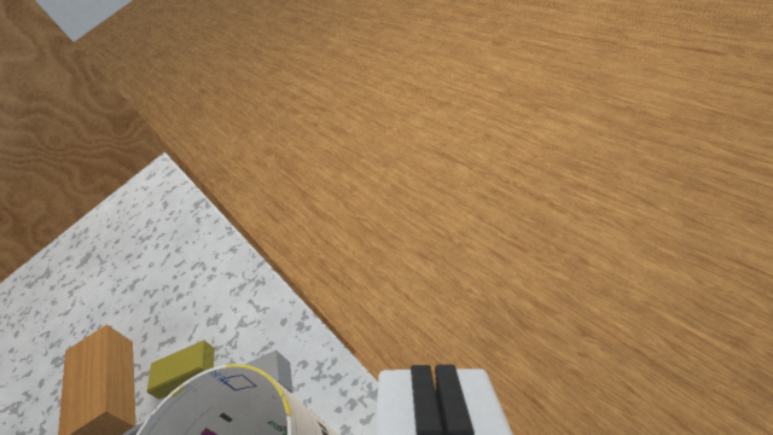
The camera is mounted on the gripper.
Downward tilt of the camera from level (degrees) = 42
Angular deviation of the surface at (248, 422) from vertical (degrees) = 1
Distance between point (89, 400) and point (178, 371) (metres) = 0.06
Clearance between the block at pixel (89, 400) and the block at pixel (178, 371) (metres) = 0.02
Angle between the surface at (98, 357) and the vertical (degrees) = 90
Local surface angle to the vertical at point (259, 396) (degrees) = 1
